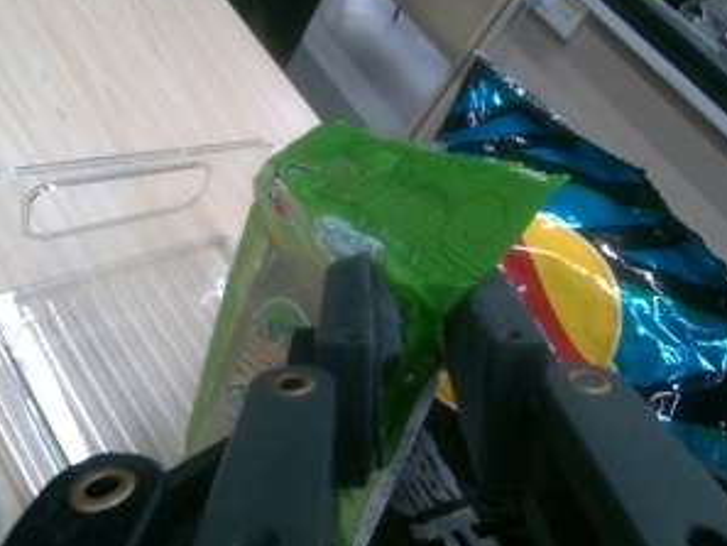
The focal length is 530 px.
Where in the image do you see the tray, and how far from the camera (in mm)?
(72, 290), 256 mm

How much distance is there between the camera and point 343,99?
182.4 centimetres

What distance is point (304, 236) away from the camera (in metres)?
0.131

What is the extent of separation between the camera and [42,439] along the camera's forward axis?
0.695ft

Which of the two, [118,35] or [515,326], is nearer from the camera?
[515,326]

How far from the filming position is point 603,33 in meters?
1.272

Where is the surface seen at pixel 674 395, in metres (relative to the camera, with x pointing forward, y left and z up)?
(0.101, -0.059, -0.023)

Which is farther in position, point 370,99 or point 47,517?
point 370,99

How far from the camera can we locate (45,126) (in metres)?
0.308

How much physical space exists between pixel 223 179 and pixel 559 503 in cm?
32.2

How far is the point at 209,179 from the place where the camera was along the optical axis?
344 millimetres

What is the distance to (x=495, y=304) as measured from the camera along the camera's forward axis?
0.085 meters

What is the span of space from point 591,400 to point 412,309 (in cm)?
3.6

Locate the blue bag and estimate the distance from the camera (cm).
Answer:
(625,275), 11.2 cm

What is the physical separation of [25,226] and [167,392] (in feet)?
0.362

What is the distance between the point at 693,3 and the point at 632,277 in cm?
191.6

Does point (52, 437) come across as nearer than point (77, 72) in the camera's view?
Yes

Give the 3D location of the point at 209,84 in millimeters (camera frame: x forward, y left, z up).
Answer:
(409, 120, 146)

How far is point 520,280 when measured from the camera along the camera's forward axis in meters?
0.121
